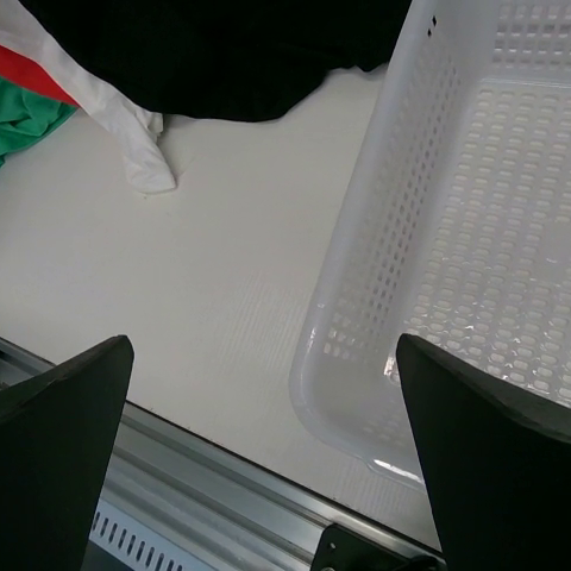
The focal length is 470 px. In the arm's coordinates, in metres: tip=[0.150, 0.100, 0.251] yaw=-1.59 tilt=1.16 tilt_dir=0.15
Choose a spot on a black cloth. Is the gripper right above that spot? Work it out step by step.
Black cloth: at (232, 60)
Spot straight below the gripper: (371, 381)
Gap right in the picture ≈ -0.120 m
Gap up in the picture ≈ 0.323 m
Picture right, in the arm's axes = (cos(yaw), sin(yaw)) = (cos(-1.59), sin(-1.59)) = (-0.019, -1.000)
Picture up, in the arm's axes = (-sin(yaw), cos(yaw)) = (1.000, -0.019)
Move = gap right × picture right + gap up × picture up = -0.120 × (-0.019, -1.000) + 0.323 × (1.000, -0.019) = (0.325, 0.114) m
New position = tip + move = (0.150, 0.100) + (0.325, 0.114) = (0.475, 0.214) m
Distance to move = √(0.325² + 0.114²) = 0.344 m
Lined up (within 0.02 m)? 0.344 ≥ 0.02, so no
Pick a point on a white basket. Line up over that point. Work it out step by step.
White basket: at (488, 238)
Spot straight below the gripper: (371, 381)
Gap right in the picture ≈ 0.094 m
Gap up in the picture ≈ 0.109 m
Picture right, in the arm's axes = (cos(yaw), sin(yaw)) = (cos(-1.59), sin(-1.59)) = (-0.019, -1.000)
Picture up, in the arm's axes = (-sin(yaw), cos(yaw)) = (1.000, -0.019)
Move = gap right × picture right + gap up × picture up = 0.094 × (-0.019, -1.000) + 0.109 × (1.000, -0.019) = (0.107, -0.096) m
New position = tip + move = (0.150, 0.100) + (0.107, -0.096) = (0.257, 0.004) m
Distance to move = √(0.107² + (-0.096)²) = 0.144 m
Already lined up (within 0.02 m)? 0.144 ≥ 0.02, so no
